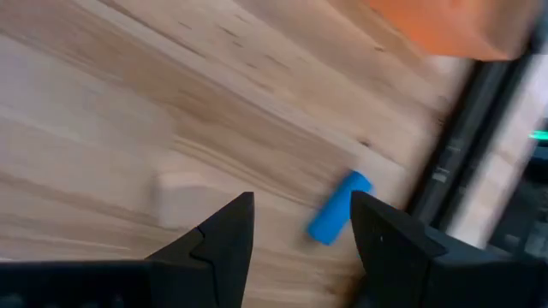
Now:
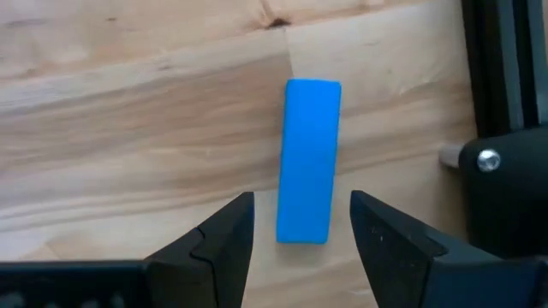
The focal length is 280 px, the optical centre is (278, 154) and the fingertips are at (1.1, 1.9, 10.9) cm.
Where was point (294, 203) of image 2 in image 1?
[327, 222]
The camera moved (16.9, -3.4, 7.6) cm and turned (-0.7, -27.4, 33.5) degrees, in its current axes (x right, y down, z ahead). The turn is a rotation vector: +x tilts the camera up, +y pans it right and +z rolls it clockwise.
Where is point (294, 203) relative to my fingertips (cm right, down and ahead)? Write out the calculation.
In image 1: (327, 222)
Lens distortion: small
Without the rotation = (327, 222) rotated by (0.7, 27.4, -33.5) degrees = (523, 142)
Parallax in x = 523 − 294 = 229 px
Pixels from centre = 523 − 278 = 245 px
Depth = (focal length × move right − pixels from centre × move ahead) ÷ parallax = (280 × 16.9 − 245 × 7.6) ÷ 229 = (4732 − 1862) ÷ 229 = 2870 ÷ 229 = 12.5 cm
Right of the camera = (x − centre x) × depth ÷ focal length = (294 − 278) × 12.5 ÷ 280 = 0.7 cm
Down from the camera = (y − centre y) × depth ÷ focal length = (203 − 154) × 12.5 ÷ 280 = 2.2 cm
Offset = (right, down, depth) − fingertips = (0.7, 2.2, 12.5) − (1.1, 1.9, 10.9) = (-0.4, 0.3, 1.6) cm
Would closing now pinch that exact spot? maybe
